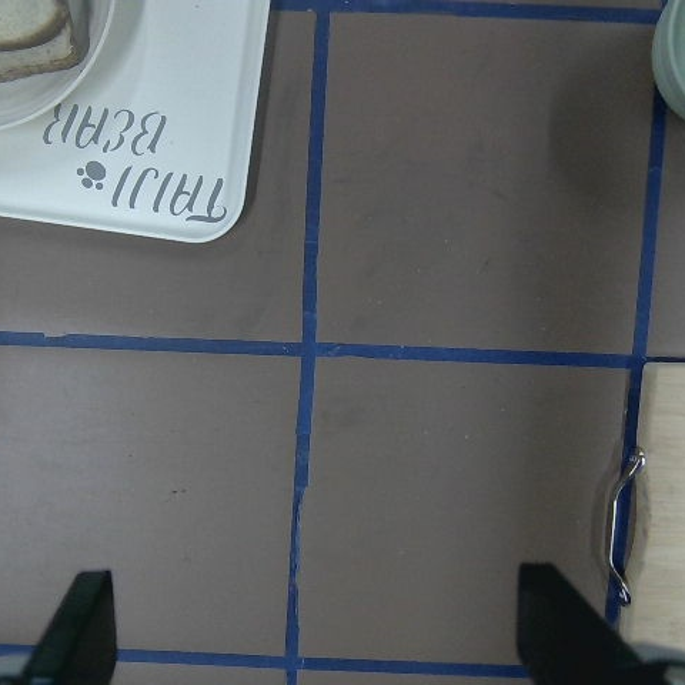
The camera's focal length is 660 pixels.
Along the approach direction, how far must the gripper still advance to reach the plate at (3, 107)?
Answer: 324 mm
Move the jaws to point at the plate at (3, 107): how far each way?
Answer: Left: 196 mm, then up: 195 mm
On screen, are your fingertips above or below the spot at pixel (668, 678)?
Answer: Above
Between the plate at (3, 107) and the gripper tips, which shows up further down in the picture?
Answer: The gripper tips
